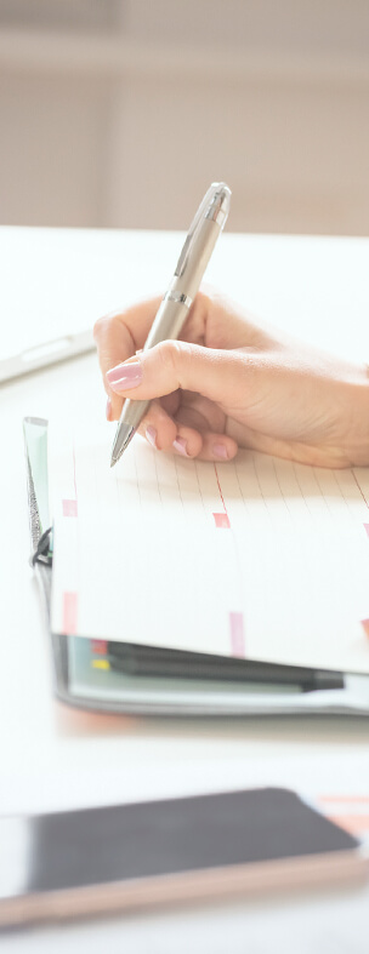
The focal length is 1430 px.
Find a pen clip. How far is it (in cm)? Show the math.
Pixel: (202, 213)
Edge pixels: (175, 276), (225, 183)
Apparent size = √((225 − 175)² + (276 − 183)²) = 106 px
Physical size ≈ 4.6 cm
Distance = focal length × physical size ÷ apparent size = 1430 × 4.6 ÷ 106 = 62.1 cm
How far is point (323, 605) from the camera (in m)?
0.51
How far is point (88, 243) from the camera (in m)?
0.87
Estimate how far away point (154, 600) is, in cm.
49.3
